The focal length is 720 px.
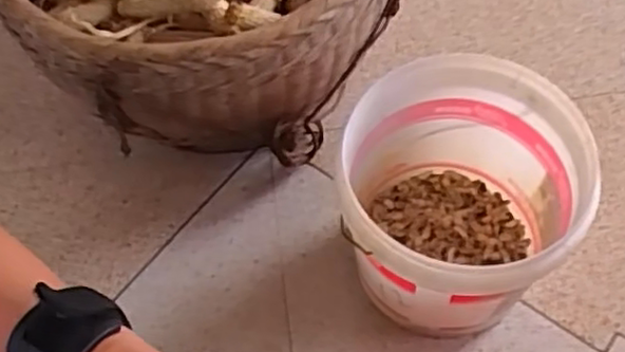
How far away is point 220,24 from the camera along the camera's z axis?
2.652 feet

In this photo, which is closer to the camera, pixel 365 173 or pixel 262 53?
pixel 262 53

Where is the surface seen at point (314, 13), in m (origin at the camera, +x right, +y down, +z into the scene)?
(0.002, -0.181, 0.810)

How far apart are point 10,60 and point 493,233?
0.80 m

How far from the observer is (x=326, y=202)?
101.0 cm

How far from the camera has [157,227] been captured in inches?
38.70

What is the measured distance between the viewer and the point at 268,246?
0.97 m

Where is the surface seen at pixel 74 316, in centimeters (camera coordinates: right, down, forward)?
(-9.4, 5.5, 28.1)

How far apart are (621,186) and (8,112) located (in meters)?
0.90

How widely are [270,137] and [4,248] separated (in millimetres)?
631

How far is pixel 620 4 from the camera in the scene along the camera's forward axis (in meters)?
1.16

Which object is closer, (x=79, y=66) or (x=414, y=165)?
(x=79, y=66)

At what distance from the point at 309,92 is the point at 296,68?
0.06 m

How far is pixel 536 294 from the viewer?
36.10 inches

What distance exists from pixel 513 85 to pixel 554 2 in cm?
42.4

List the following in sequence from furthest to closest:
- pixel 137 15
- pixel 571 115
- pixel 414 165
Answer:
pixel 414 165, pixel 137 15, pixel 571 115

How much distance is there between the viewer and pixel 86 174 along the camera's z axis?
1039mm

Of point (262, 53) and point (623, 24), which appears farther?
point (623, 24)

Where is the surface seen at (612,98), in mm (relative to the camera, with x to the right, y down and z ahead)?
(445, -114, 1081)

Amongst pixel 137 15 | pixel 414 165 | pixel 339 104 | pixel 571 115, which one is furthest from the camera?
pixel 339 104

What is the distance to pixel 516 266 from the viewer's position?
26.44 inches

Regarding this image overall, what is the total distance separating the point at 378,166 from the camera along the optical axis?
2.998ft

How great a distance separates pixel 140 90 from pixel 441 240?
0.41 metres
